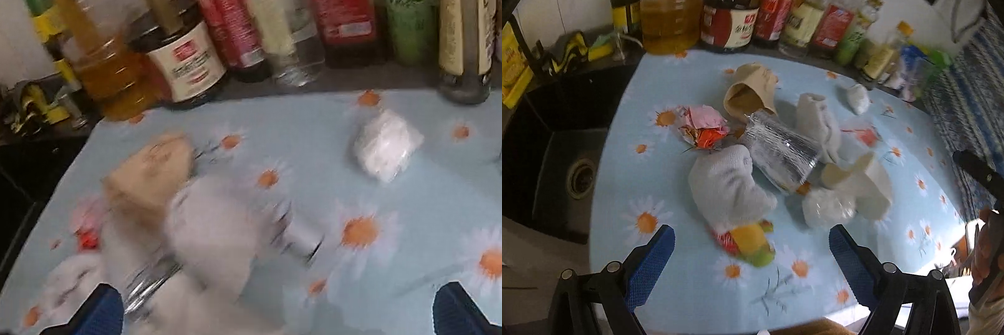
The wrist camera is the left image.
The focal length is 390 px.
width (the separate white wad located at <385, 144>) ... 5 cm
